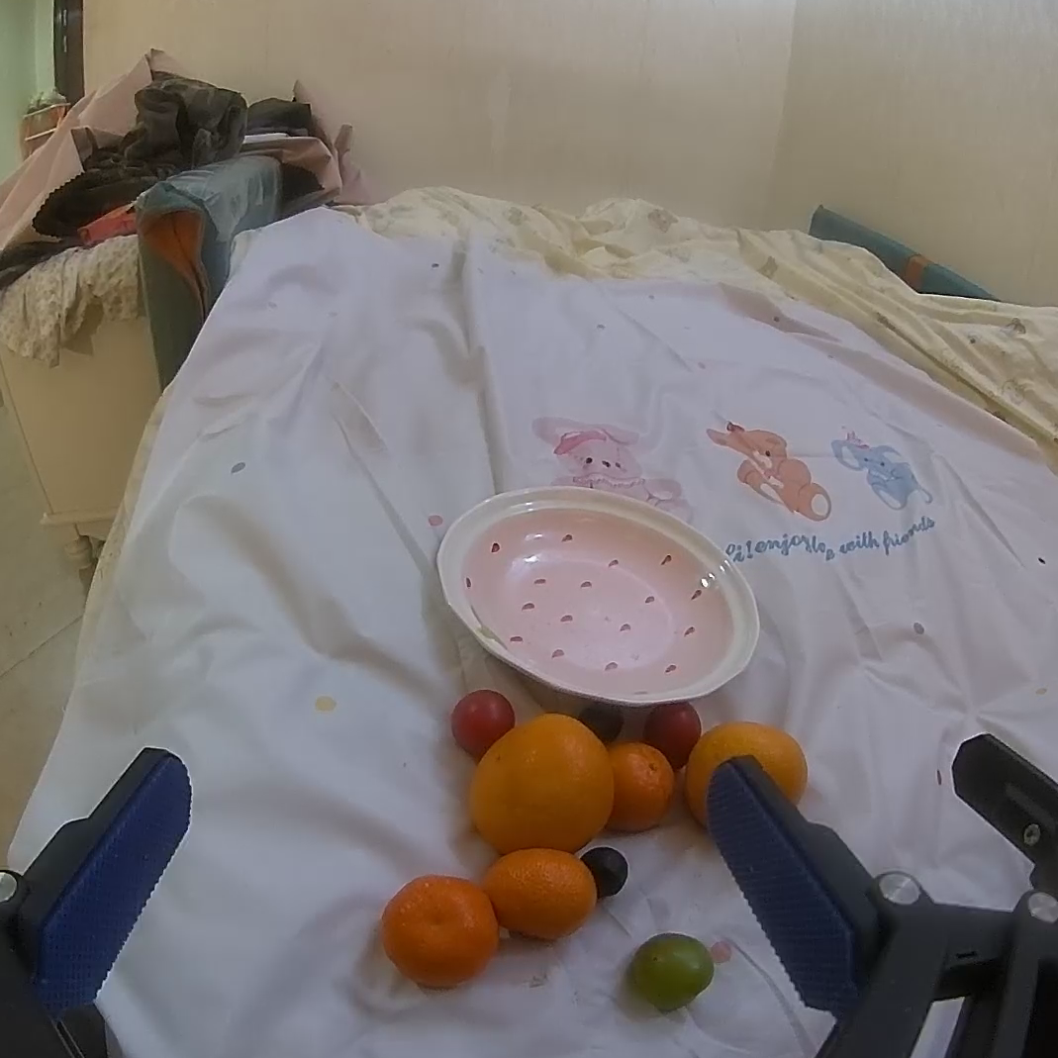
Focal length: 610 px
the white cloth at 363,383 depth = 52.3 cm
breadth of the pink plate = 19.8 cm
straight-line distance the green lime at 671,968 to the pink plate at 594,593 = 24.4 cm
